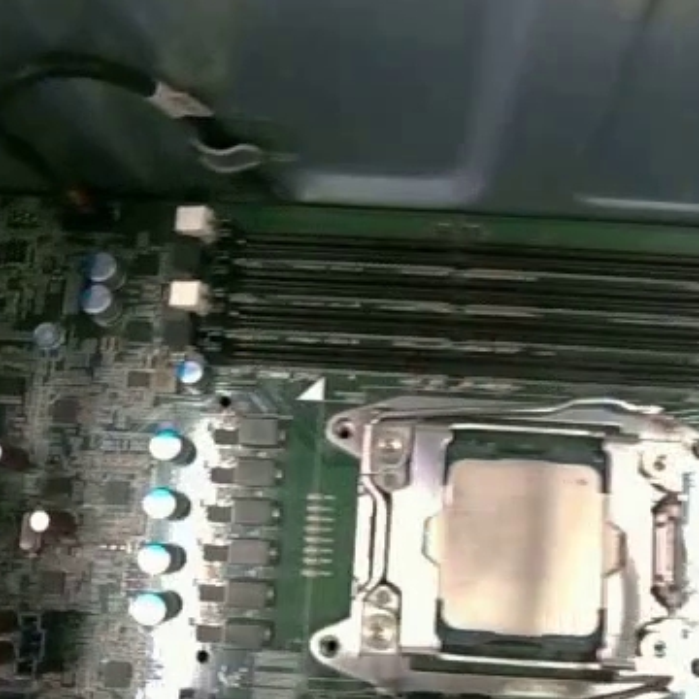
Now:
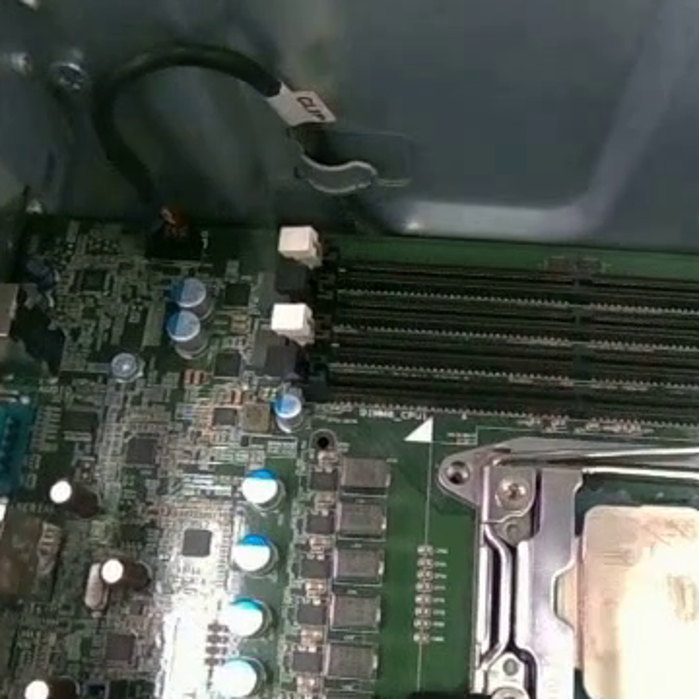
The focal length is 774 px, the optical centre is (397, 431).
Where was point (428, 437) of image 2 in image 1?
[319, 396]
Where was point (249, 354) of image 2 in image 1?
[159, 321]
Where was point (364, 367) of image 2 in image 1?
[261, 333]
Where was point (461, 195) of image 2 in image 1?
[348, 168]
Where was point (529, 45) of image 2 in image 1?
[374, 53]
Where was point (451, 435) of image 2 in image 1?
[340, 394]
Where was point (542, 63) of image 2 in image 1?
[391, 66]
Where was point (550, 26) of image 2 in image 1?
[390, 38]
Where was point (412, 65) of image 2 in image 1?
[273, 68]
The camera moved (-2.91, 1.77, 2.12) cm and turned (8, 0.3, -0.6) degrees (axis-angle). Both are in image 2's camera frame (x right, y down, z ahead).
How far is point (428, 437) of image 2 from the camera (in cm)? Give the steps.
In image 1: (319, 396)
Lens distortion: small
Corrected for the turn = (319, 396) rotated by (-8, -0.3, 0.6) degrees = (314, 503)
Shift in x = 314 - 428 = -114 px
Pixels from centre = 314 - 397 = -83 px
Depth = (focal length · move right - pixels from centre · move ahead) / shift = (774 · (-2.91) - (-83) · 2.12) / (-114) = (-2252.34 - (-175.96)) / (-114) = -2076.38 / (-114) = 18.2 cm
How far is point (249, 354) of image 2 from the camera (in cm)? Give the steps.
In image 1: (159, 321)
Lens distortion: small
Corrected for the turn = (159, 321) rotated by (-8, -0.3, 0.6) degrees = (158, 427)
Shift in x = 158 - 249 = -91 px
Pixels from centre = 158 - 397 = -239 px
Depth = (focal length · move right - pixels from centre · move ahead) / shift = (774 · (-2.91) - (-239) · 2.12) / (-91) = (-2252.34 - (-506.68)) / (-91) = -1745.66 / (-91) = 19.2 cm
